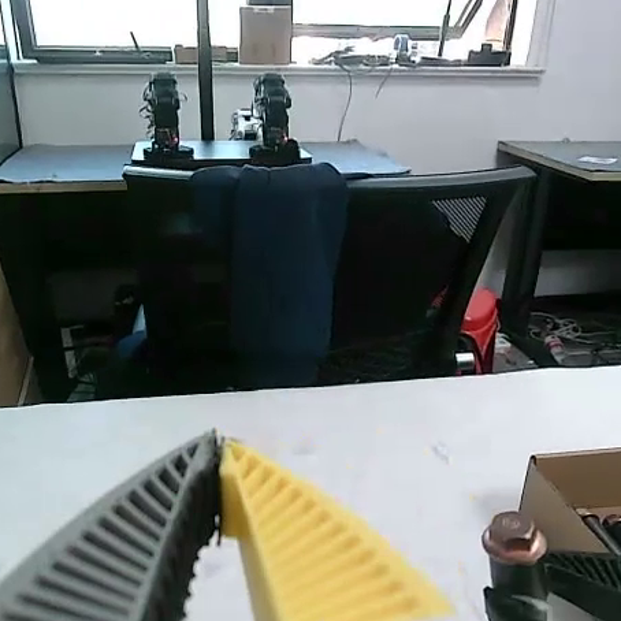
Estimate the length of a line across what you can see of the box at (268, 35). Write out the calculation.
True size ≈ 16.4 cm
Edges: (241, 34), (291, 36)
Apparent size = √((291 - 241)² + (36 - 34)²) = 50 px
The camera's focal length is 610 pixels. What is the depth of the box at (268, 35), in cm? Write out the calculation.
Depth = focal length · true size / apparent size = 610 · 16.4 / 50 = 200.1 cm
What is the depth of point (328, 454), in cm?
51.0
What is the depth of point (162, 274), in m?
0.747
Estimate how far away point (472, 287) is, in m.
0.830
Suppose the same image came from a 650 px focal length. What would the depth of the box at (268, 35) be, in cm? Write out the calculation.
Depth = focal length · true size / apparent size = 650 · 16.4 / 50 = 213.2 cm
